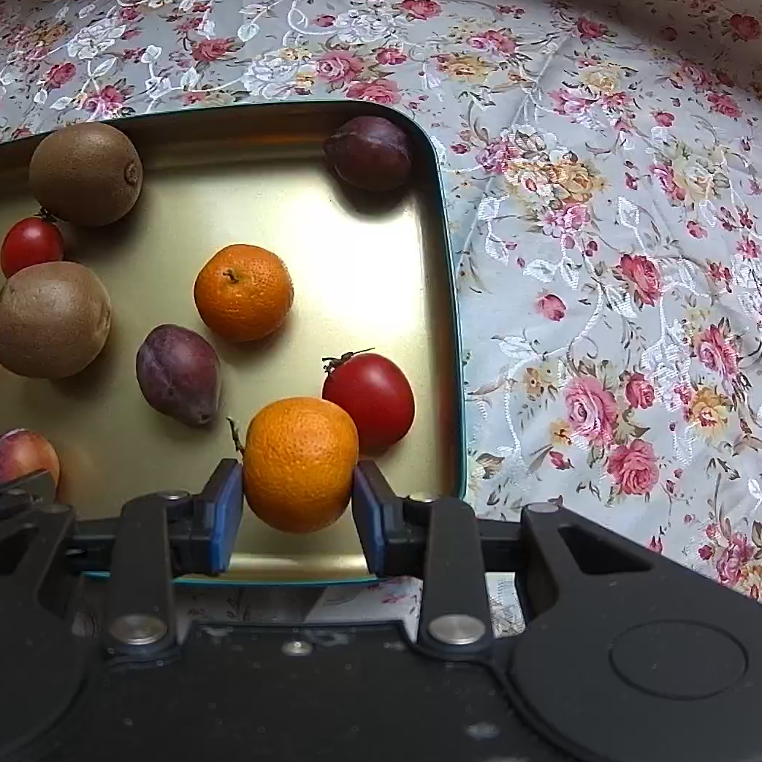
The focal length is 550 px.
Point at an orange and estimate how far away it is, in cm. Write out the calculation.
Pixel: (242, 291)
Opposite edges: (211, 329), (278, 257)
Size in pixels = √((278 − 211)² + (329 − 257)²) = 98 px
Real size ≈ 4.1 cm
Depth = focal length × real size / size in pixels = 550 × 4.1 / 98 = 23.0 cm
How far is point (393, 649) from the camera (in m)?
0.055
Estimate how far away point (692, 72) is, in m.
0.271
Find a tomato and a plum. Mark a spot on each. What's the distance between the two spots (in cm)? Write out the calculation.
Tomato: at (368, 386), depth ≈ 20.5 cm
Plum: at (177, 367), depth ≈ 21.2 cm
Offset in the image plane ≈ 7.4 cm
Depth offset = 21.2 − 20.5 = 0.7 cm
Total distance = √(offset in the image plane² + depth offset²) = √(7.4² + 0.7²) = 7.4 cm
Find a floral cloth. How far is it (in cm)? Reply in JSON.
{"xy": [633, 57], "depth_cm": 27.9}
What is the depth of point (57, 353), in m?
0.218
